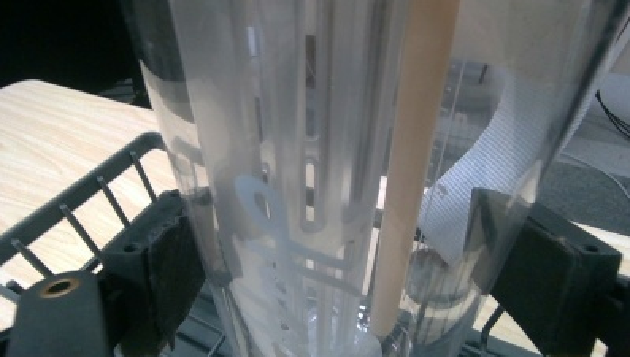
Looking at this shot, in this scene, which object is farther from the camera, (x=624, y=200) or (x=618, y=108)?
(x=618, y=108)

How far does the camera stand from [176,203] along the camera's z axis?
0.08m

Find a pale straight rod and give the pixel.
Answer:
(413,164)

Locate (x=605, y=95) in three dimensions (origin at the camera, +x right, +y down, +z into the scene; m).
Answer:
(1.423, -0.406, 1.705)

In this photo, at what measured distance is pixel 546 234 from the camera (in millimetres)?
71

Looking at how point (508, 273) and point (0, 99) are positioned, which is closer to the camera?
point (508, 273)

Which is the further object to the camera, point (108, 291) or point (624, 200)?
point (624, 200)

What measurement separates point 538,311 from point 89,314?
86mm

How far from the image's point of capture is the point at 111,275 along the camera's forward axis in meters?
0.06

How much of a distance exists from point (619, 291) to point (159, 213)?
9.5 centimetres

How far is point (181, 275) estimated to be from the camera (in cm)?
7.7

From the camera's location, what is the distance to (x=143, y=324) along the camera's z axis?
67 millimetres

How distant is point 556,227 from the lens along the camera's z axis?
73 millimetres

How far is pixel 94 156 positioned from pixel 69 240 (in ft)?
0.33

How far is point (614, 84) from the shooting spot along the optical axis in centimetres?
178.9

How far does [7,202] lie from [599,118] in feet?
6.70

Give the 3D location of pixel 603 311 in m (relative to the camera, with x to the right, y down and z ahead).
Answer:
(0.055, 0.025, 0.066)

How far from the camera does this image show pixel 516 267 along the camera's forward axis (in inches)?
3.09
